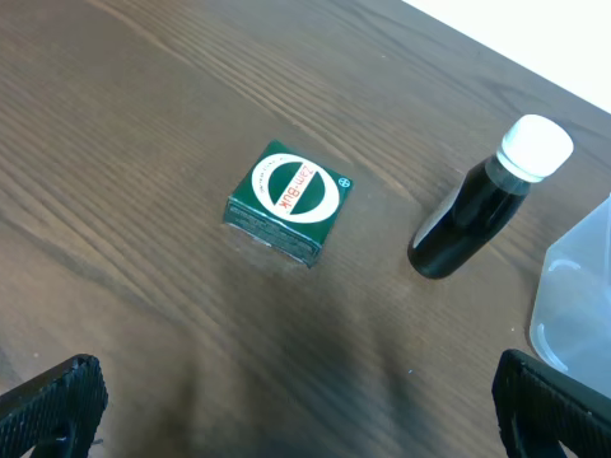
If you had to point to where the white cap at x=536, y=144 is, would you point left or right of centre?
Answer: right
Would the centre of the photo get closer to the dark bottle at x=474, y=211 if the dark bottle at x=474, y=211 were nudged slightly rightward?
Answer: no
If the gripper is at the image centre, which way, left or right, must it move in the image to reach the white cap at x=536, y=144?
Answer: right
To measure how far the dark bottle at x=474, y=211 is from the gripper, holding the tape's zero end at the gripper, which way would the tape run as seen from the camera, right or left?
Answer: right
